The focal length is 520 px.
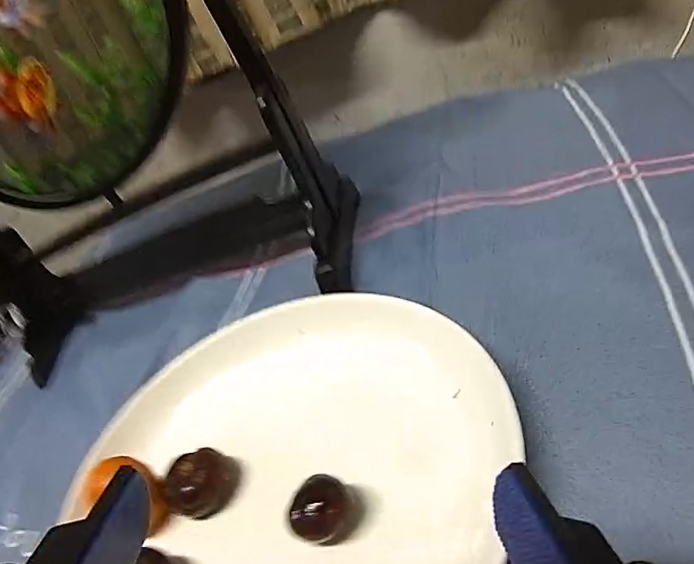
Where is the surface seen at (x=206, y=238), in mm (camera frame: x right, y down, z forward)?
(-119, -39, 435)

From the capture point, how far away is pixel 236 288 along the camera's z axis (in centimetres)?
43.8

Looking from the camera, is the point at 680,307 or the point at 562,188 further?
the point at 562,188

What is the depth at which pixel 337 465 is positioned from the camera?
24.8 centimetres

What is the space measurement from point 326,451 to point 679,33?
0.984m

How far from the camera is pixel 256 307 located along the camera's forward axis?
40.4cm

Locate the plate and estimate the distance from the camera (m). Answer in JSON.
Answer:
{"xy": [375, 366], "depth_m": 0.281}

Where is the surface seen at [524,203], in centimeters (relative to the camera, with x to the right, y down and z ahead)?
(12.1, -5.5, 34.2)

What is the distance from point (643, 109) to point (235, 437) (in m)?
0.393

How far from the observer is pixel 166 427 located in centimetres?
31.0

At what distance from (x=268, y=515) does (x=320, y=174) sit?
25.8 centimetres

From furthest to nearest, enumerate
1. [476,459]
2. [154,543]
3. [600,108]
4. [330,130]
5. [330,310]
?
[330,130] → [600,108] → [330,310] → [154,543] → [476,459]

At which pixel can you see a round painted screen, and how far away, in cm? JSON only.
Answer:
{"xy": [48, 43], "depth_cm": 33.3}

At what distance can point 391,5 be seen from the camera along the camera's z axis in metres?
0.872

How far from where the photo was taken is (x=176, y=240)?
44.3 cm

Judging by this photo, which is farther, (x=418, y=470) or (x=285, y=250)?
(x=285, y=250)

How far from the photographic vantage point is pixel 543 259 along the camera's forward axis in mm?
293

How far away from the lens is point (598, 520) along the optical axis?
17.2 cm

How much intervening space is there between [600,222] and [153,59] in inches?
12.88
